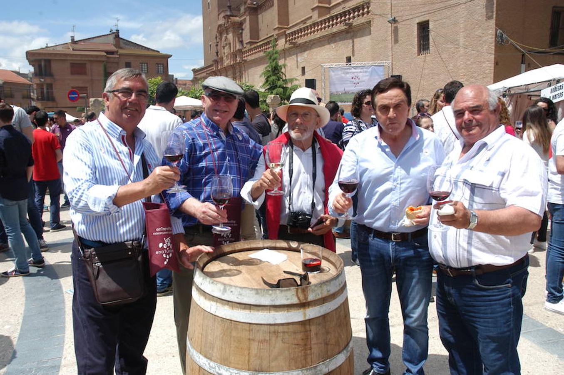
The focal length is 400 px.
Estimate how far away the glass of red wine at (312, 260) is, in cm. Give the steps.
Edge pixels: (311, 244), (311, 273)
Real size ≈ 15.5 cm
Size in pixels = 273 - 244 = 29 px
Depth = focal length * real size / size in pixels = 400 * 15.5 / 29 = 213.8 cm
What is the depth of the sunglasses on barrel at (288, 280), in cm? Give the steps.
Edge pixels: (262, 281), (309, 277)
Real size ≈ 22.8 cm
Size in pixels = sqrt((309 - 262)^2 + (281 - 277)^2) = 47 px
Depth = focal length * real size / size in pixels = 400 * 22.8 / 47 = 194.0 cm
